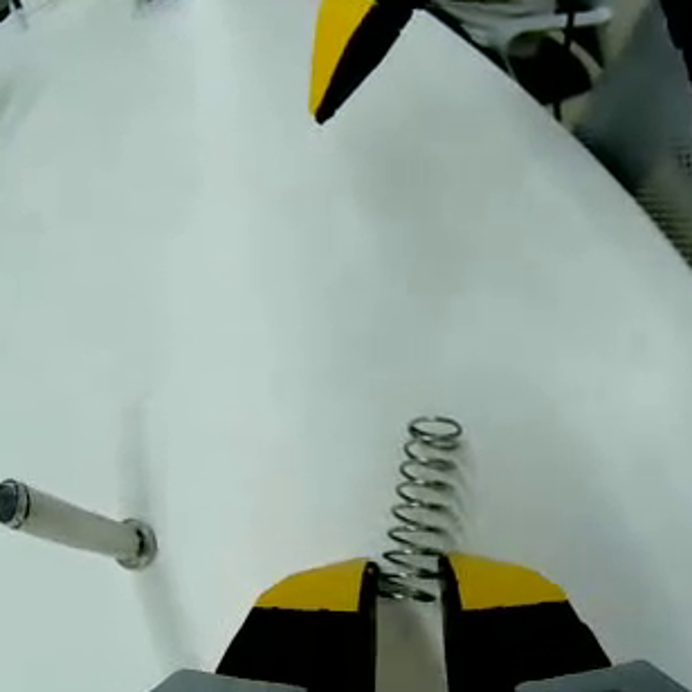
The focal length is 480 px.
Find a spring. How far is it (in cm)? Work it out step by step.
Location: (425, 506)
Endpoints: (397, 503), (461, 517)
Span in the image = sqrt((461 - 397)^2 + (517 - 503)^2) = 66 px
True span ≈ 1.9 cm
Depth = focal length * true span / span in the image = 480 * 1.9 / 66 = 13.8 cm
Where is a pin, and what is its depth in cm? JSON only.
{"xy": [73, 520], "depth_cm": 9.5}
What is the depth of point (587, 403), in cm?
14.4
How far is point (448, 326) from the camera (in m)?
0.162
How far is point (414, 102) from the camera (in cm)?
23.6
